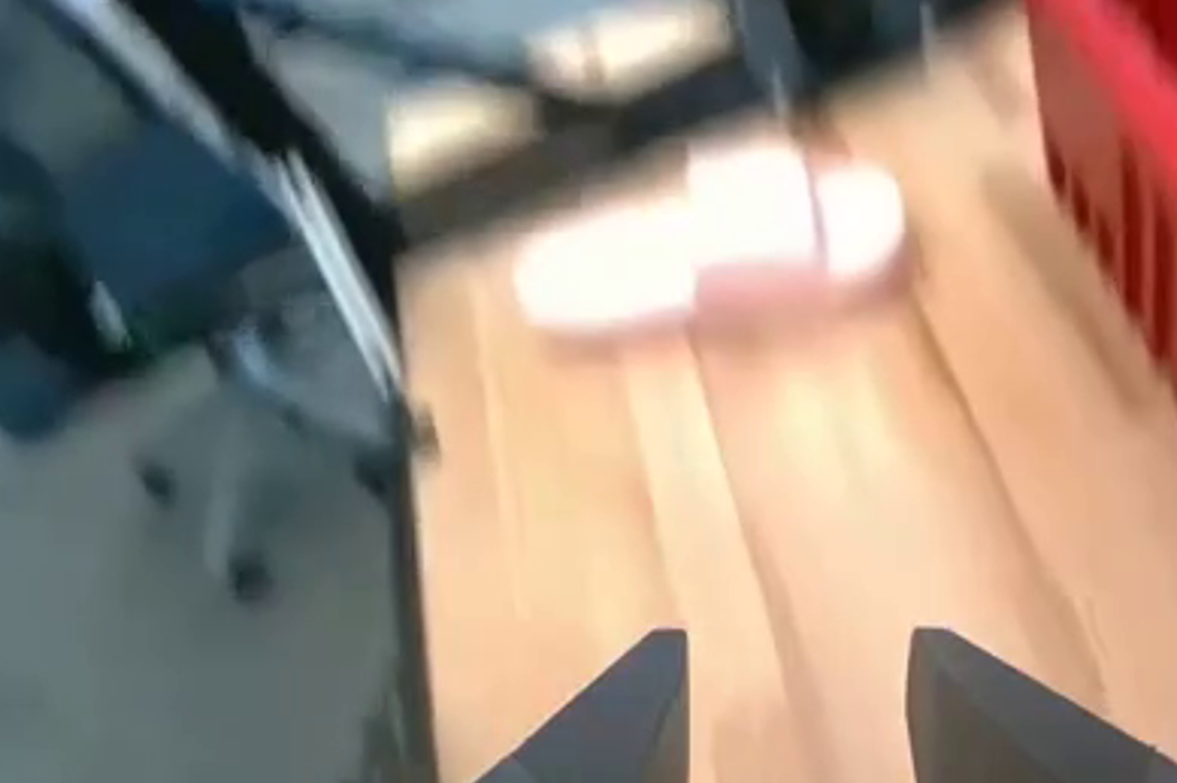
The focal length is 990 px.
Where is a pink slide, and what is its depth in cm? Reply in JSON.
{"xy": [776, 243], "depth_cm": 56.3}
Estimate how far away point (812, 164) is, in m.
0.65
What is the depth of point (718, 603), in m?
0.52
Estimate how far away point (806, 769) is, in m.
0.47
